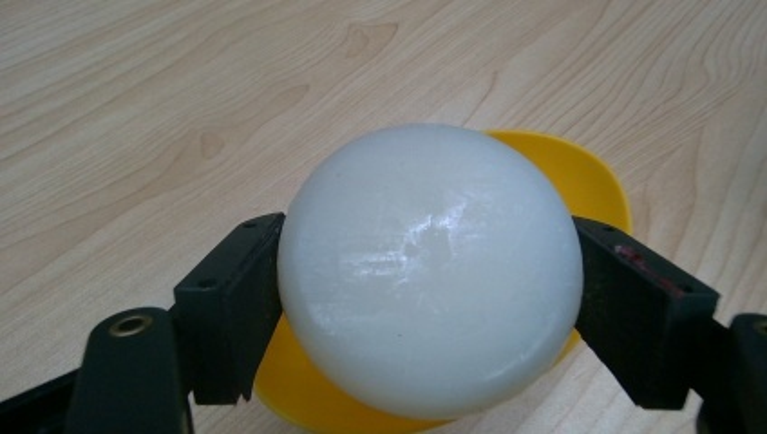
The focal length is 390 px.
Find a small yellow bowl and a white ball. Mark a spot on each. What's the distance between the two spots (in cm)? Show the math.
Small yellow bowl: pixel (297, 393), depth: about 10.6 cm
White ball: pixel (429, 264), depth: about 7.6 cm
Difference in the image plane: about 5.0 cm
Depth difference = 10.6 - 7.6 = 3.0 cm
Distance = sqrt(difference in the image plane^2 + depth difference^2) = sqrt(5.0^2 + 3.0^2) = 5.8 cm
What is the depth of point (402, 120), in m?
0.201
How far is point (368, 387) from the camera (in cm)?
7.2
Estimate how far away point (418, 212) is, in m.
0.079
